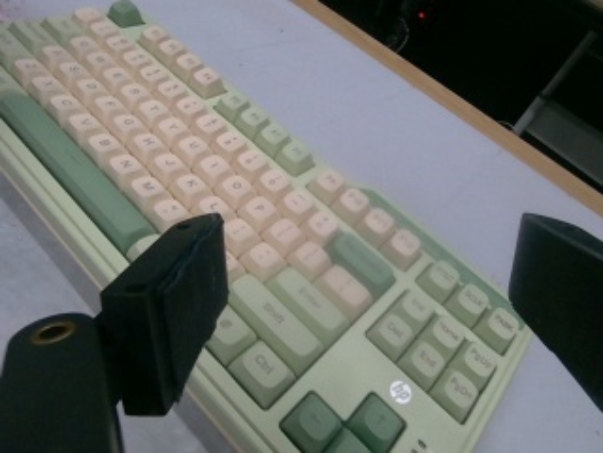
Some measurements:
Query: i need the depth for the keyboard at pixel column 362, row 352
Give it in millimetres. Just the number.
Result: 188
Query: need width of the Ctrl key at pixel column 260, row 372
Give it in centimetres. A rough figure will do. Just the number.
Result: 2
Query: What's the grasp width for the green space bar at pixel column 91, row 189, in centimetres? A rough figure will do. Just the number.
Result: 2
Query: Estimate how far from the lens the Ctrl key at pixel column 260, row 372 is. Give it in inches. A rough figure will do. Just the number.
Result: 6
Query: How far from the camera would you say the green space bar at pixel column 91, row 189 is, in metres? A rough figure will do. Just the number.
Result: 0.19
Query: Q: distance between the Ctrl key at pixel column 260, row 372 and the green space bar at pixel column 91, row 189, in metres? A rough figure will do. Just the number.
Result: 0.12
